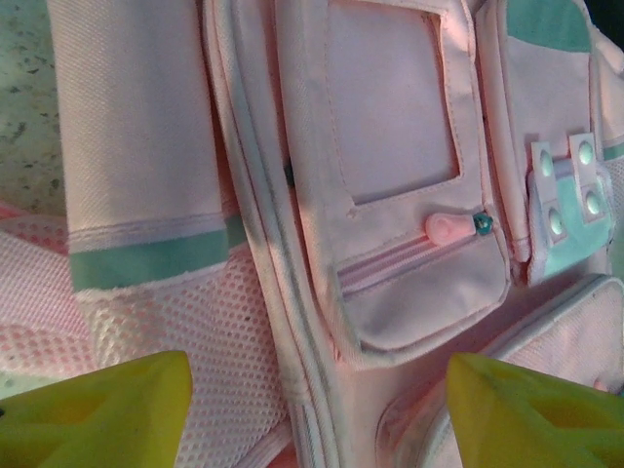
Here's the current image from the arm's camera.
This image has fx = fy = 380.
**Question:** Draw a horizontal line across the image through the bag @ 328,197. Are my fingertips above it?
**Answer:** no

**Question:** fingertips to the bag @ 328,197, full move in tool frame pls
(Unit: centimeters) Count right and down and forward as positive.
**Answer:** [+0.3, -2.4, +5.6]

